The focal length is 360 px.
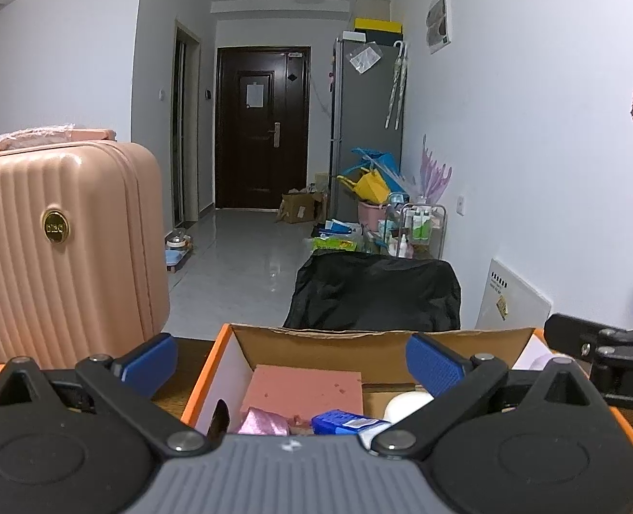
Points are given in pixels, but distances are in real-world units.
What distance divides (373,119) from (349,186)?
605 mm

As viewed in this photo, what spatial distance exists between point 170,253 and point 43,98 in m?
1.666

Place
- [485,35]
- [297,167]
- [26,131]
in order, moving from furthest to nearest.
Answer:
[297,167], [485,35], [26,131]

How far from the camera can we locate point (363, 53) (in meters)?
2.456

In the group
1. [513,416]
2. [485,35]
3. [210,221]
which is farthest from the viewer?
[210,221]

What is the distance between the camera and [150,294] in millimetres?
326

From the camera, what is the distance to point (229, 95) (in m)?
4.115

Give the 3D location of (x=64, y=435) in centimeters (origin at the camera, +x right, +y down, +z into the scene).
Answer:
(-4.7, 3.4, 4.9)

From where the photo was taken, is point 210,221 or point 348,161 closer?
point 348,161

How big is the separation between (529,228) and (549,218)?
0.118 metres

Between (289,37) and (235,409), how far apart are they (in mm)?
4571

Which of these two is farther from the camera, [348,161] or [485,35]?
[348,161]

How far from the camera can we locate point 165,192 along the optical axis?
2.970 meters

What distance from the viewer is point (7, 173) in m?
0.207

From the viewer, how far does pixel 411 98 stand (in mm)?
2398

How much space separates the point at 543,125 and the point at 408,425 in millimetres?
1219

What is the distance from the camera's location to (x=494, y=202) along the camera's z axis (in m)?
1.307

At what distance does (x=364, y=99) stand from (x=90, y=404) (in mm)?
2834

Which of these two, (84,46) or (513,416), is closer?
(513,416)

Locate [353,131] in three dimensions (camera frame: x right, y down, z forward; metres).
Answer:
(0.291, -0.964, 2.661)

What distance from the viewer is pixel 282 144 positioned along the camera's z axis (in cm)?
436.5

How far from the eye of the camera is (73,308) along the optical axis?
0.814 feet

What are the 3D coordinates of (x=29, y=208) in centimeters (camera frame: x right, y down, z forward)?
(-22.8, -3.8, 21.8)
